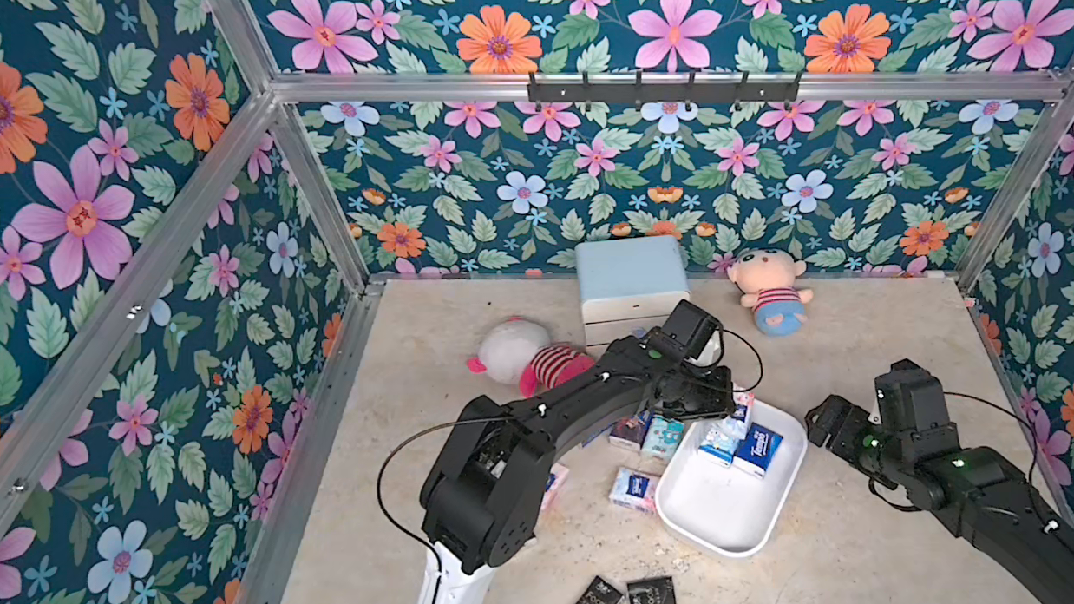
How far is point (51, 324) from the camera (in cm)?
62.7
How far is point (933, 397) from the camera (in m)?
0.65
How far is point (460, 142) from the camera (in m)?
1.04
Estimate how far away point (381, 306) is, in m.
1.19
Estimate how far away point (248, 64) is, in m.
0.91
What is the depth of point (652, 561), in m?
0.88
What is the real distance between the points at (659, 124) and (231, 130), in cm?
61.6
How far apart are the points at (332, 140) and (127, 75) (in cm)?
33.4
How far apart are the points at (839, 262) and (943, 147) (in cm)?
28.0
